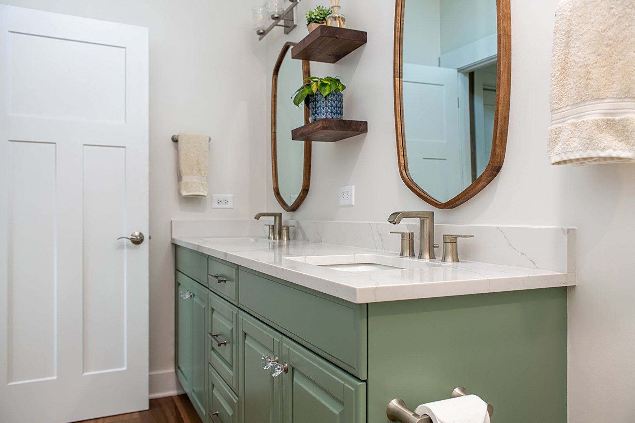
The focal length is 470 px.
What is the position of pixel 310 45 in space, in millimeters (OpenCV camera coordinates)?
(-27, -663, 1863)

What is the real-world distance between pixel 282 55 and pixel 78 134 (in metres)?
1.17

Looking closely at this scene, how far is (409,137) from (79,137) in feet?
5.47

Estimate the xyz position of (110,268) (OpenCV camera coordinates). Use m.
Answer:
(-1.06, 0.29, 2.39)

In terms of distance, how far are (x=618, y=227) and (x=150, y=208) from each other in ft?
7.57

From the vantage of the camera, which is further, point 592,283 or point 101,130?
point 101,130

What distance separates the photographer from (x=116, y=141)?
239 cm

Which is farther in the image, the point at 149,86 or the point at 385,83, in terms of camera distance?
the point at 149,86

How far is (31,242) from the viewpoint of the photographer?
224 cm

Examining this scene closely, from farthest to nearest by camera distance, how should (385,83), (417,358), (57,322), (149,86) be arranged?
(149,86) > (57,322) > (385,83) > (417,358)

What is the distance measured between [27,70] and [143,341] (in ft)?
4.77

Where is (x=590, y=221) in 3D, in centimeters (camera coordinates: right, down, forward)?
(61, 2, 104)

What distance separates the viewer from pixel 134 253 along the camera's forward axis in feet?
7.97

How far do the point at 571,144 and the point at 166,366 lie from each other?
2.47 m

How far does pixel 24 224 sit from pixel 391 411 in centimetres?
207

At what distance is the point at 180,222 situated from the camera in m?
2.71

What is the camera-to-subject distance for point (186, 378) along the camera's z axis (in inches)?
95.2

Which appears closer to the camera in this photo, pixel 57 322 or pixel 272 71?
pixel 57 322

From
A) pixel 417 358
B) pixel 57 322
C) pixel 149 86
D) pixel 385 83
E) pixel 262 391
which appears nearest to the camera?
pixel 417 358

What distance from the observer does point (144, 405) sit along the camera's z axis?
2428 millimetres

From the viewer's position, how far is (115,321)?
2.39 m

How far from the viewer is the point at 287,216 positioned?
2.67 m

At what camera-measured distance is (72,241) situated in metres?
2.31
